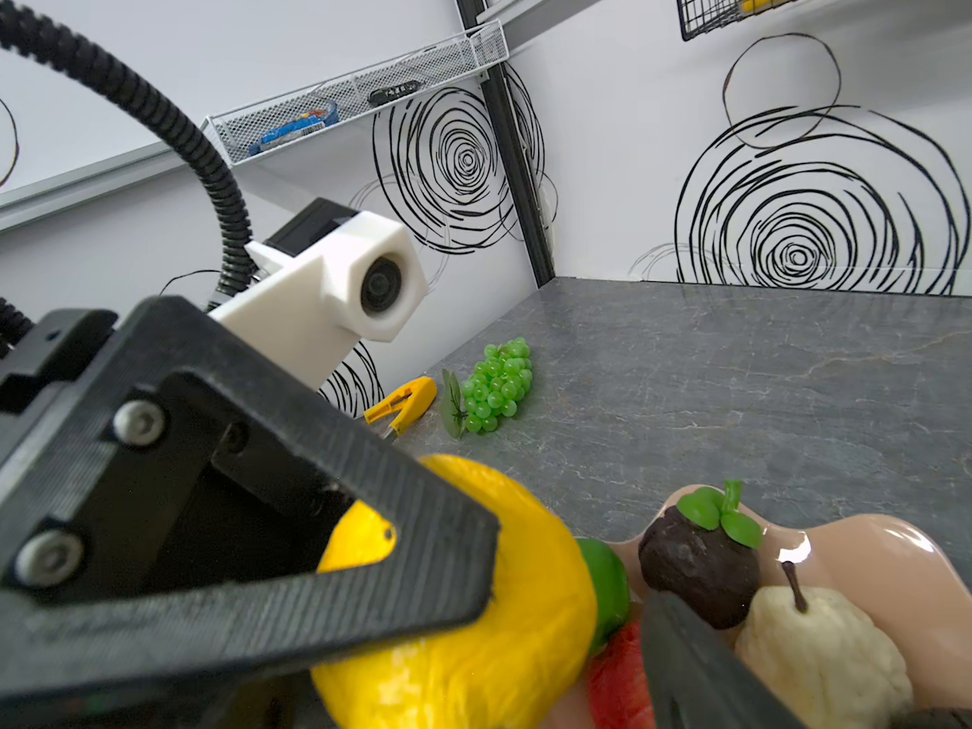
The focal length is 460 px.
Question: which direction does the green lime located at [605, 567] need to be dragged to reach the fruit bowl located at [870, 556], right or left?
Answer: right

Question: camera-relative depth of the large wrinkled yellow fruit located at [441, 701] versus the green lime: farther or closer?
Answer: closer

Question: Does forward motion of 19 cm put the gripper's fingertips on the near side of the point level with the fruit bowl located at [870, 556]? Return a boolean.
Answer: false

